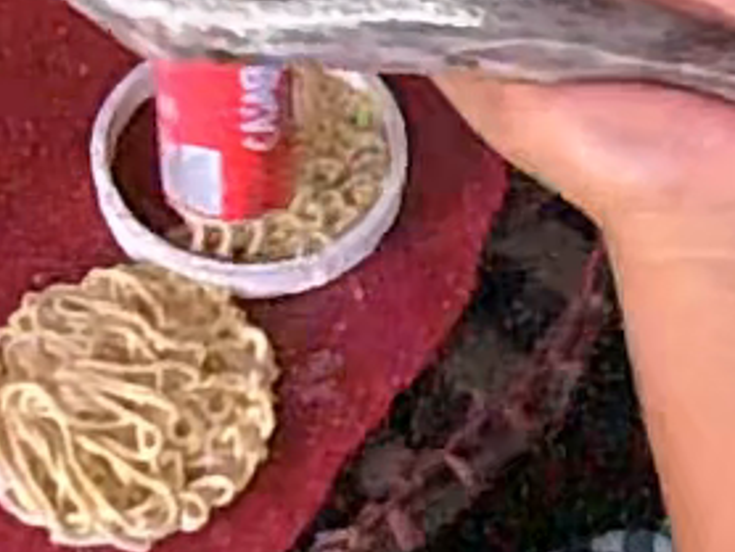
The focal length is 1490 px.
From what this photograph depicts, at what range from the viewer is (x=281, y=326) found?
1.293 feet

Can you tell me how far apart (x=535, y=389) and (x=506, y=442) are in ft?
0.056

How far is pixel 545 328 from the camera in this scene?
0.396 metres

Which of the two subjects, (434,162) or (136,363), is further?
(434,162)

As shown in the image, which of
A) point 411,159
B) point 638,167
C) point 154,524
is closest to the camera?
point 638,167

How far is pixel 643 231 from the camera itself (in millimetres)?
313

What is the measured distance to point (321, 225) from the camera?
0.403 metres

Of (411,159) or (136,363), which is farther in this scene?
(411,159)

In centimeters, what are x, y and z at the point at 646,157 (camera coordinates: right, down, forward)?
(5.8, -2.5, 31.2)

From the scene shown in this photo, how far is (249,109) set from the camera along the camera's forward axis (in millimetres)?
363

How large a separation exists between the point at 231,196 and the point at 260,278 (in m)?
0.029

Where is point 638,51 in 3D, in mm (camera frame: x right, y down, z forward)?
(57, -47, 316)

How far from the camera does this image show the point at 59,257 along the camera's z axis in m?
0.476

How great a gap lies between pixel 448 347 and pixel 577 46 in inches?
4.06

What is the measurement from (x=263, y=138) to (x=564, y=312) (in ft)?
0.310

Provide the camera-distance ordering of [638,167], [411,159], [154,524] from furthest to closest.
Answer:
[411,159] > [154,524] > [638,167]

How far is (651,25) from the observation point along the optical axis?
1.054ft

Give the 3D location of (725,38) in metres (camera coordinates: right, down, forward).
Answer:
(0.076, -0.051, 0.319)

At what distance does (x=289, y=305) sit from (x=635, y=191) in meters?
0.117

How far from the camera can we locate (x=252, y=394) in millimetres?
374

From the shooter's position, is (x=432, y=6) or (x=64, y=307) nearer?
(x=432, y=6)

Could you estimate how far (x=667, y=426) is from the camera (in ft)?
1.023

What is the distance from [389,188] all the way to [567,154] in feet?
0.315
